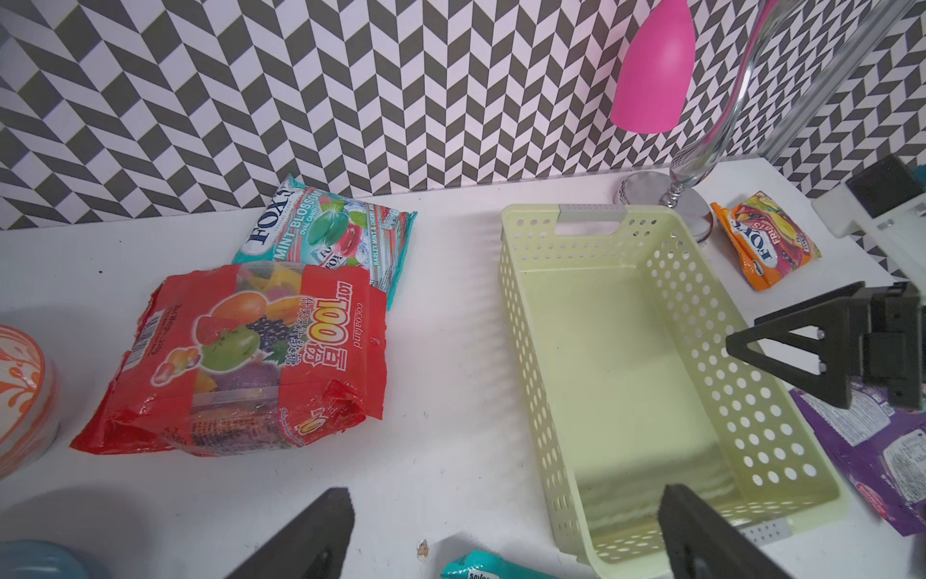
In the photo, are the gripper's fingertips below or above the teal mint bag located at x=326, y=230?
Below.
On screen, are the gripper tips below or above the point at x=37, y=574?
Above.
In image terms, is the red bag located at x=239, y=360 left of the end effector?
Yes.
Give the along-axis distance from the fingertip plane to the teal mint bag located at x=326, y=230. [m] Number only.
0.30
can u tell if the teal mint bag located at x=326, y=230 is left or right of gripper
left
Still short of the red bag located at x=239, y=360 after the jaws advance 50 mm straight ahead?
Yes.
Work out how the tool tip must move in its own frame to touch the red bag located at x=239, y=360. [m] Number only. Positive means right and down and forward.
[-0.18, 0.05, 0.13]
